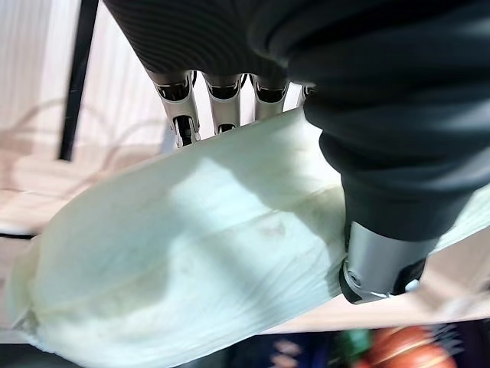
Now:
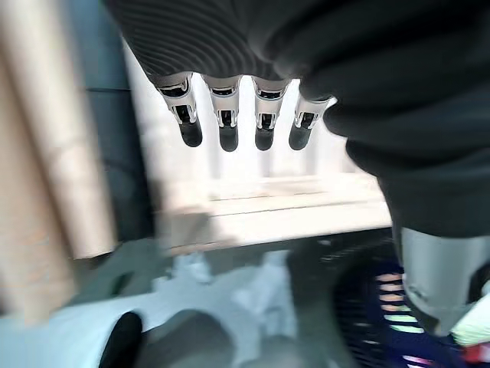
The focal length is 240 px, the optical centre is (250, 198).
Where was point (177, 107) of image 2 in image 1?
on the gripper
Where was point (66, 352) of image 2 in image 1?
out of view
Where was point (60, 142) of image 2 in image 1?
out of view
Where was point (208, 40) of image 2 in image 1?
on the gripper
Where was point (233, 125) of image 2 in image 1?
moved
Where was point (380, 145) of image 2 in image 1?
on the gripper
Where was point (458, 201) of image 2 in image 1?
on the gripper
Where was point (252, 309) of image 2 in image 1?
hidden
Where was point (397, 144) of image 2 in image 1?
on the gripper
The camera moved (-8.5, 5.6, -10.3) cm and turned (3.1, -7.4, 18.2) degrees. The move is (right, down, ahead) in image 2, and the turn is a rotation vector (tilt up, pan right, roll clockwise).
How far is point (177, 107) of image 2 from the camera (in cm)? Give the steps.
In image 1: it moves with the camera, so can't triangulate
Depth by eye ≈ 13.2 cm
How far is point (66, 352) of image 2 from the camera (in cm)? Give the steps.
In image 1: out of view, so can't triangulate
Depth by eye ≈ 53.7 cm
